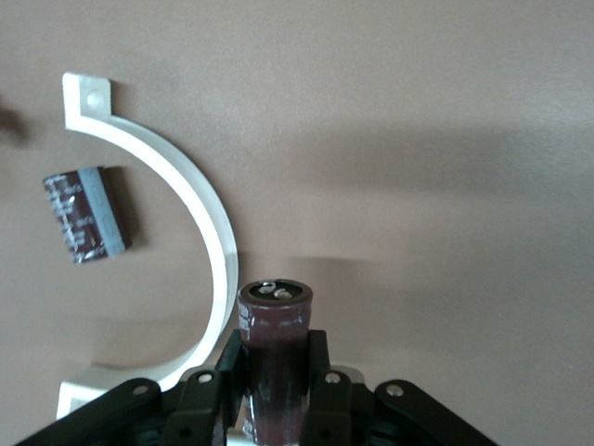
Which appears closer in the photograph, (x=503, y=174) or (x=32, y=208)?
(x=503, y=174)

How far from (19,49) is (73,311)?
0.149 metres

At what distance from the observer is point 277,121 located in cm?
18.1

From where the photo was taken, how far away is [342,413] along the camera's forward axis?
0.093m

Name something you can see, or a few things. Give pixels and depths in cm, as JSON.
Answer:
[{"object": "white curved bracket", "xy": [205, 216], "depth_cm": 17.4}, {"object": "dark brown capacitor", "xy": [275, 346], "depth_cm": 13.1}]

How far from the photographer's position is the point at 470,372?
20.2 cm

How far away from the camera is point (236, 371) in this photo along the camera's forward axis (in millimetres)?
133

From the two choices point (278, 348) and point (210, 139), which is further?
point (210, 139)

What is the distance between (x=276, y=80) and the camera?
17.6 cm

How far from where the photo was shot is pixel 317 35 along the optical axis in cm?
16.9

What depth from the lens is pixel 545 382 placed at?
0.653 ft

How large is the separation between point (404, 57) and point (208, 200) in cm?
11.7

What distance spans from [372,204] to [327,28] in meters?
0.087

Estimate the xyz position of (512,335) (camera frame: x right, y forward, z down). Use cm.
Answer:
(11.6, 19.4, 5.9)

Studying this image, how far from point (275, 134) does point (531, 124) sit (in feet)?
0.402

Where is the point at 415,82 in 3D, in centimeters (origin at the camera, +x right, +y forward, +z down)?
(5.5, 17.0, -6.8)

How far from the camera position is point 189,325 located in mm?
215

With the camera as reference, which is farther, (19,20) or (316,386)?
(19,20)
